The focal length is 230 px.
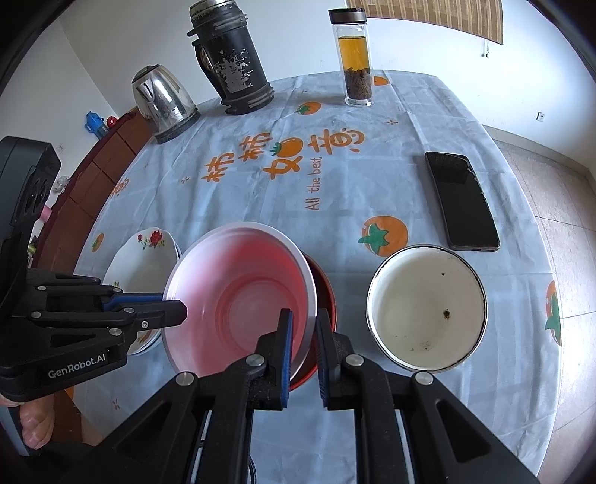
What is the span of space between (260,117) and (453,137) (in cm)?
39.8

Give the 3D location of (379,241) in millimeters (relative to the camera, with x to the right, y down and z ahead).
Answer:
(86, -16, 240)

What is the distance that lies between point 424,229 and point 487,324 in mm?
129

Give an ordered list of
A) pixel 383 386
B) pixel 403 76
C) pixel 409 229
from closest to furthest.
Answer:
pixel 383 386 → pixel 409 229 → pixel 403 76

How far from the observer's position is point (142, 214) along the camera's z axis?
14.89 inches

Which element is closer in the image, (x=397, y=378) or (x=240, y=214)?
(x=397, y=378)

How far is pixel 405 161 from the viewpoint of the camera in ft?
0.939

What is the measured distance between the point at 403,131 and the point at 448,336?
32.6 centimetres

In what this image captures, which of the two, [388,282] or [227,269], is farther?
[388,282]

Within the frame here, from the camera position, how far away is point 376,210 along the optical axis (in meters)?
0.259

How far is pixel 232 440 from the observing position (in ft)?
0.139

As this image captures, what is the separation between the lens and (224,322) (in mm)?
174

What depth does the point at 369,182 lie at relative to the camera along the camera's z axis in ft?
0.921

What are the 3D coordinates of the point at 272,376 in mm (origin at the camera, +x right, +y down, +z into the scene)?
(-10, 44, 75)

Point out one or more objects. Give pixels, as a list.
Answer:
- dark red round dish [325, 293]

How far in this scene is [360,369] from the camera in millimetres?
73

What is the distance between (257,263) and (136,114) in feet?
8.698

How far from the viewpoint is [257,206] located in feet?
0.995
